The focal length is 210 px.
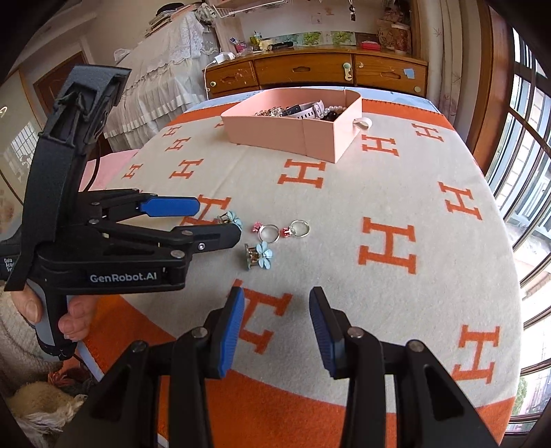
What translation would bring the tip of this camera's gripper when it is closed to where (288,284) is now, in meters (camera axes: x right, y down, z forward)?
(0.007, -0.004, 0.016)

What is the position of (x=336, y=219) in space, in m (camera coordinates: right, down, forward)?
(0.050, -0.015, 0.169)

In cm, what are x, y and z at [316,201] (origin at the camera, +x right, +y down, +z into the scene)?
(3.7, -3.3, 18.5)

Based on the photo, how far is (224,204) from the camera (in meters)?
0.207

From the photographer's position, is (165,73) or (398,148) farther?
(165,73)

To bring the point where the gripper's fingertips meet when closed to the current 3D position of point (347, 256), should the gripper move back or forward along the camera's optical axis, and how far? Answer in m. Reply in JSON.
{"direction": "forward", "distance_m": 0.019}

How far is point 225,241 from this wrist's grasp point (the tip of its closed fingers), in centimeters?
5.3

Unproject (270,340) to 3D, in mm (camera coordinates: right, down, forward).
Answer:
(-4, 66, 124)

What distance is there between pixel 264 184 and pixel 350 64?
0.894 meters

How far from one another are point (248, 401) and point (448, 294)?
155 mm

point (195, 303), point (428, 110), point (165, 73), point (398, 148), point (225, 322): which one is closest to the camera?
point (225, 322)

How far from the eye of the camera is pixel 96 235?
7.8 cm

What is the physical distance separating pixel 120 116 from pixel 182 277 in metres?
2.068

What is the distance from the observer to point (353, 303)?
0.127 metres

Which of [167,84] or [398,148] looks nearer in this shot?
[398,148]

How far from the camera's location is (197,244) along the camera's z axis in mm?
125

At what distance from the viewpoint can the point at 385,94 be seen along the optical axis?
0.342 metres

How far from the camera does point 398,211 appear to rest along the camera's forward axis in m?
0.161

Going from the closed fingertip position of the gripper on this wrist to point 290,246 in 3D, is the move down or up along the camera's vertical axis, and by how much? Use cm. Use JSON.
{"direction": "up", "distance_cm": 2.9}

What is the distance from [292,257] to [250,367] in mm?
84

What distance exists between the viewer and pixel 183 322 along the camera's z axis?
141mm

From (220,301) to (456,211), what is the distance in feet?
0.742

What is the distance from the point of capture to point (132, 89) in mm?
1066

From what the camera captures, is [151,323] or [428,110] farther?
[428,110]

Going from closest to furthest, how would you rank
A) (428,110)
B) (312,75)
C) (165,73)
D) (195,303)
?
(195,303) < (428,110) < (312,75) < (165,73)

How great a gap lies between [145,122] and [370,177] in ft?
5.634

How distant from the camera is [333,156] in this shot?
0.207 m
